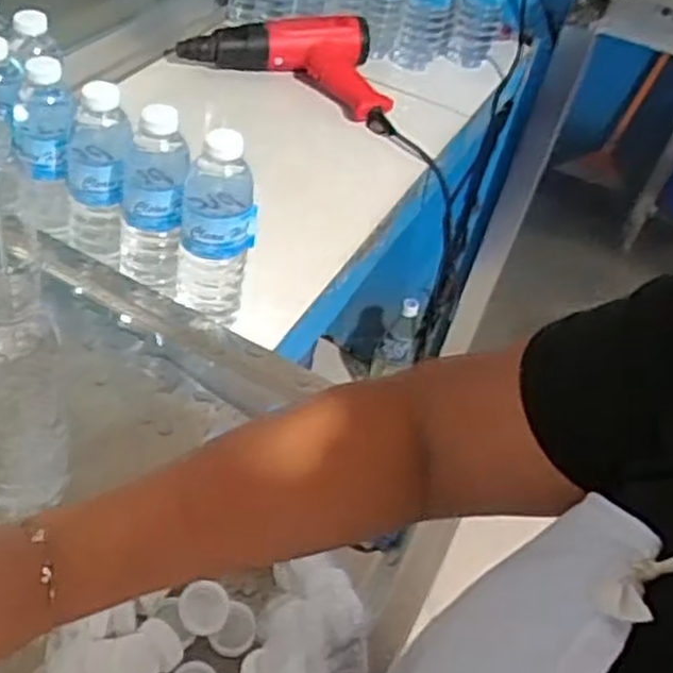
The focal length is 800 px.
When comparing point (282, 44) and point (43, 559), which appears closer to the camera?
point (43, 559)

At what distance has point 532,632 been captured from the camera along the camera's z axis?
29.3 centimetres

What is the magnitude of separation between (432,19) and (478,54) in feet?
0.35

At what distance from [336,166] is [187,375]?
0.45 m

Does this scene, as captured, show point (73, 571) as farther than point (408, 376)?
No

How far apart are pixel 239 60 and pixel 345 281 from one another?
1.330 feet

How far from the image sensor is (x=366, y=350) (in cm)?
184.9

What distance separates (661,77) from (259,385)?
2122 mm

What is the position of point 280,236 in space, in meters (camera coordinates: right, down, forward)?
(-0.070, -0.123, 0.980)

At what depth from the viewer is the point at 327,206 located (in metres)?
0.99

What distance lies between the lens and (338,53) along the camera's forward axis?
3.622 ft

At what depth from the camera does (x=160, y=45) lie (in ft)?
3.50

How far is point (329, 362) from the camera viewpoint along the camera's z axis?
5.870ft

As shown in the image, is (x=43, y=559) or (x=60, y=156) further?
(x=60, y=156)

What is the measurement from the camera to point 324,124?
1067 mm

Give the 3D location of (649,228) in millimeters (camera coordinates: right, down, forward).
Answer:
(845, -304, 2304)

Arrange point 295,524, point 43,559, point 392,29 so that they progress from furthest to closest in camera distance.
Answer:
point 392,29, point 295,524, point 43,559

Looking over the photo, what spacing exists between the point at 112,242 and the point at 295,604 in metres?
0.36

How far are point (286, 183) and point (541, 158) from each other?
686mm

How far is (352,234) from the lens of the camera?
0.99 m

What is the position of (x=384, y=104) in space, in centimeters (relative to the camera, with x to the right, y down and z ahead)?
(6.4, -31.2, 107.0)

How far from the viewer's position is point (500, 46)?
50.67 inches

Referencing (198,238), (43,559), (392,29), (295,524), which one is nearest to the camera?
(43,559)
